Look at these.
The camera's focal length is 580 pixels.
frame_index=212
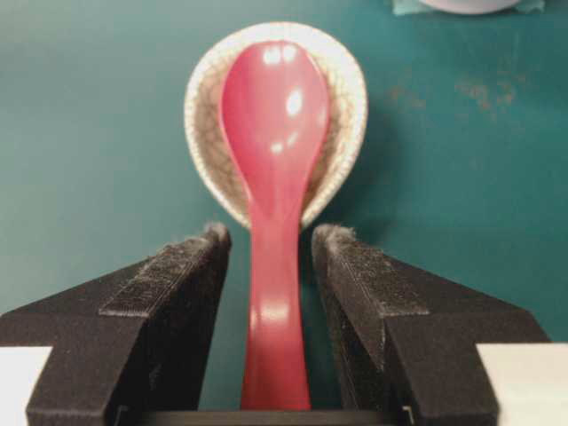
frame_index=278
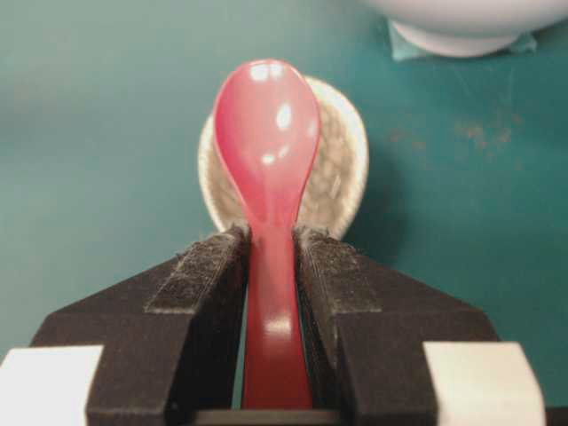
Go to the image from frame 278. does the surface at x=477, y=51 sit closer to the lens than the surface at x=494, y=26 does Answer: no
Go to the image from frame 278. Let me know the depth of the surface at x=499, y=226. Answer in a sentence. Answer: By my estimate, the surface at x=499, y=226 is 8.6 in from the camera.
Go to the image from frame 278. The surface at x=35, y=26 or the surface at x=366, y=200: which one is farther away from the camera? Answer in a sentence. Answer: Of the surface at x=35, y=26 and the surface at x=366, y=200, the one with the larger depth is the surface at x=35, y=26.
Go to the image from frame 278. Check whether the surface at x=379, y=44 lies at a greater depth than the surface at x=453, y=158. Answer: yes
